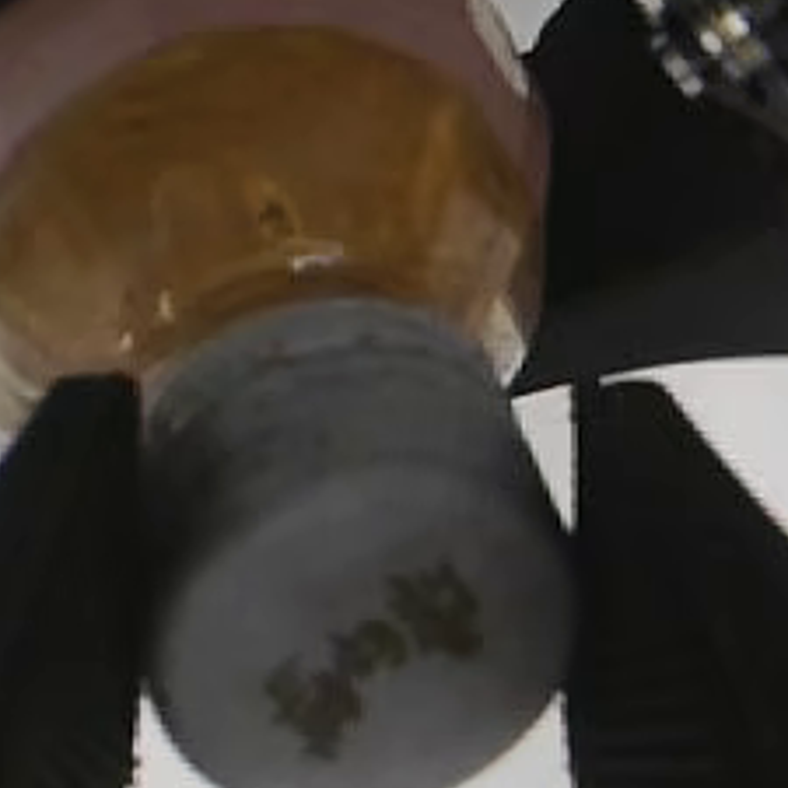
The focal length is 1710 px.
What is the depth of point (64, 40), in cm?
14.0
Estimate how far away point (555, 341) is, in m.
0.18
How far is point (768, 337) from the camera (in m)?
0.18
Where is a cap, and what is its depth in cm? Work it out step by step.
Pixel: (351, 593)
Edges: (155, 558), (569, 558)
Size in the image = 569 - 155 = 414 px
Actual size ≈ 2.6 cm
Depth = focal length * actual size / size in the image = 1710 * 2.6 / 414 = 10.7 cm
